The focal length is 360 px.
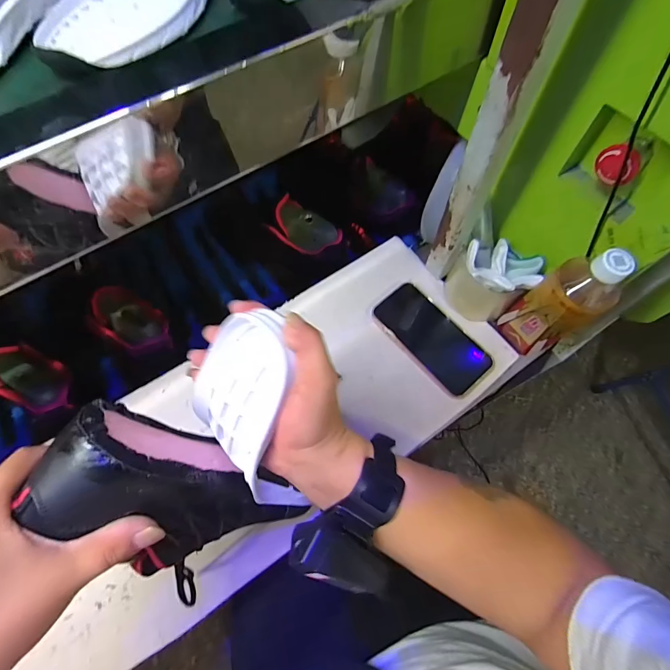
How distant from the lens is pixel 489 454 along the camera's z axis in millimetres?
1242

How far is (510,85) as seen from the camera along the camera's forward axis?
27.6 cm

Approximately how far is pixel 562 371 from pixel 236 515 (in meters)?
1.477

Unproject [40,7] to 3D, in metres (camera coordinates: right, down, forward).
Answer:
(-0.231, -0.257, 0.281)

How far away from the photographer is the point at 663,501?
4.275 ft

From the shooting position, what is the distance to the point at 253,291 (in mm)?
620

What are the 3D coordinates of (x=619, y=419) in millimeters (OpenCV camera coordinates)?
(1097, 327, 1384)

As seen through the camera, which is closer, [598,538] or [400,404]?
[400,404]

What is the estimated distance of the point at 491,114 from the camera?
304 mm

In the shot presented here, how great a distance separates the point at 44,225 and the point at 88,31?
0.209m

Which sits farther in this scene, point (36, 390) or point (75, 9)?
point (36, 390)

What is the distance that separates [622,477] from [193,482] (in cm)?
162.2

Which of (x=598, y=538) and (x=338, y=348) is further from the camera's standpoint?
(x=598, y=538)

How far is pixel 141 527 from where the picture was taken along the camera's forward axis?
0.224 meters

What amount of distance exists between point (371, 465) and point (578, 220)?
352 millimetres

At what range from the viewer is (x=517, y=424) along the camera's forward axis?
1293mm

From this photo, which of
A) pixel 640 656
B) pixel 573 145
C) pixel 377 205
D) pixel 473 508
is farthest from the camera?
pixel 377 205

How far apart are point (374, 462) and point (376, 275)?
0.323 m

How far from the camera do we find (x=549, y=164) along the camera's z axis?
411 millimetres

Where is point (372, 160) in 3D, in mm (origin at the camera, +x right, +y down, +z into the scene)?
(59, -274, 563)

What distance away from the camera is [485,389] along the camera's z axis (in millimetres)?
469

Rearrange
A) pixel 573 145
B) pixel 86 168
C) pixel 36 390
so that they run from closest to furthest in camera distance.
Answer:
pixel 573 145 → pixel 86 168 → pixel 36 390

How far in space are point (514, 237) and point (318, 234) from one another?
279 mm
